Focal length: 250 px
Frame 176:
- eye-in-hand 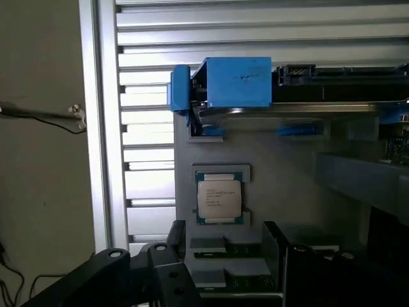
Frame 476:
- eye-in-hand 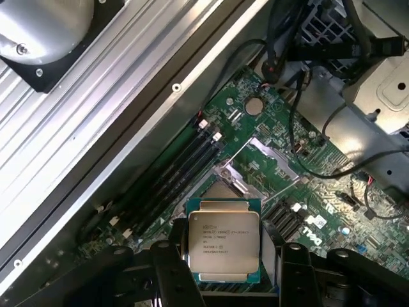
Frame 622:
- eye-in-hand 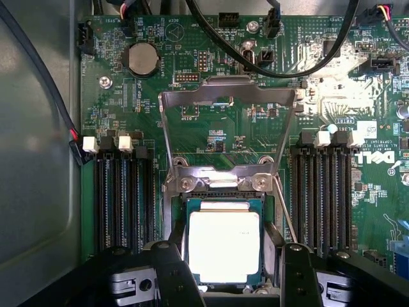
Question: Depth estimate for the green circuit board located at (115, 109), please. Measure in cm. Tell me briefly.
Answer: 16.1 cm from the camera.

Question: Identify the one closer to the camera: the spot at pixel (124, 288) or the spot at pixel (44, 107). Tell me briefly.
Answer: the spot at pixel (124, 288)

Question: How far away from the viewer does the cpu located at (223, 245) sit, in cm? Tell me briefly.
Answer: That's 14.2 cm.

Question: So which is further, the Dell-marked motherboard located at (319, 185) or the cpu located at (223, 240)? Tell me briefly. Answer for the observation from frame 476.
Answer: It would be the Dell-marked motherboard.

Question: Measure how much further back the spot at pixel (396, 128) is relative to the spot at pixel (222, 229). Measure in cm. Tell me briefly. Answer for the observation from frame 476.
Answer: 6.3 cm more distance.

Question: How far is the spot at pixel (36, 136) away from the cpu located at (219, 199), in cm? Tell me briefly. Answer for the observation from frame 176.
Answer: Just about 113.2 cm.

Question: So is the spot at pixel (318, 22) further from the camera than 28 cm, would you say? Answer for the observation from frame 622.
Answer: No

